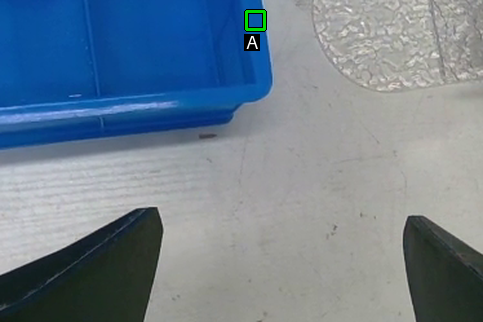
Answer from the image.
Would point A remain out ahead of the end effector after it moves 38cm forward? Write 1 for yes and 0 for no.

0

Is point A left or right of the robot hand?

left

